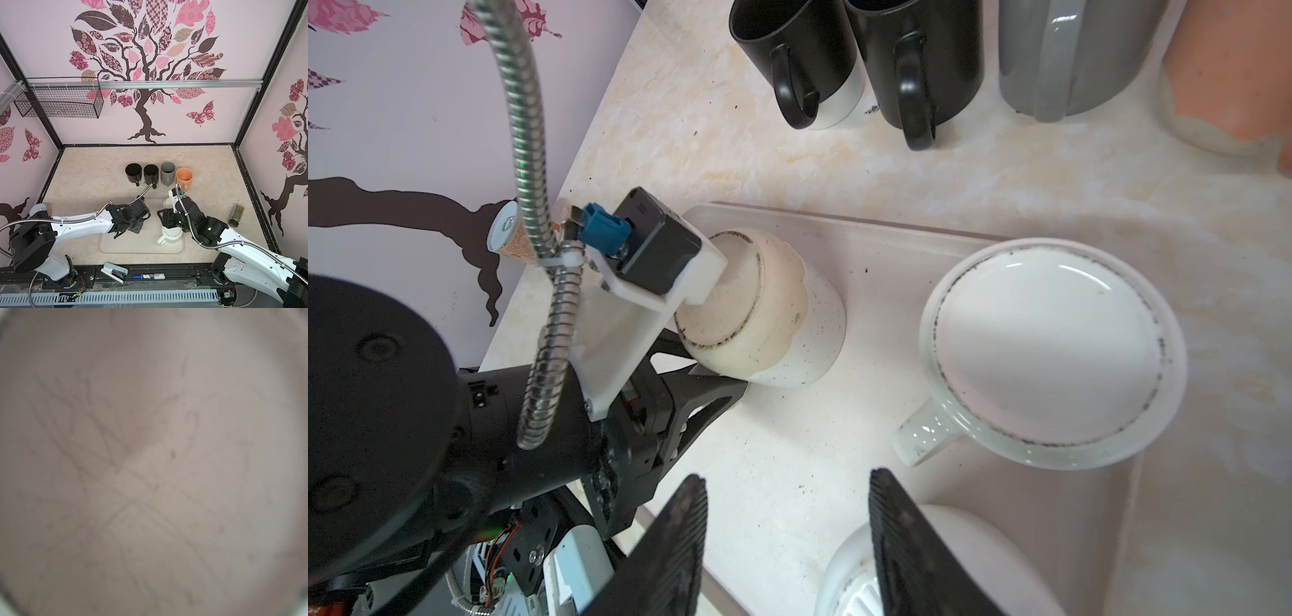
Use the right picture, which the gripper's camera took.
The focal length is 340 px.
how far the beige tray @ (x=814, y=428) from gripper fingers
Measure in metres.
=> My estimate: 0.156 meters.
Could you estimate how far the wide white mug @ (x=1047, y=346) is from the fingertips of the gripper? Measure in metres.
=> Approximately 0.107 meters.
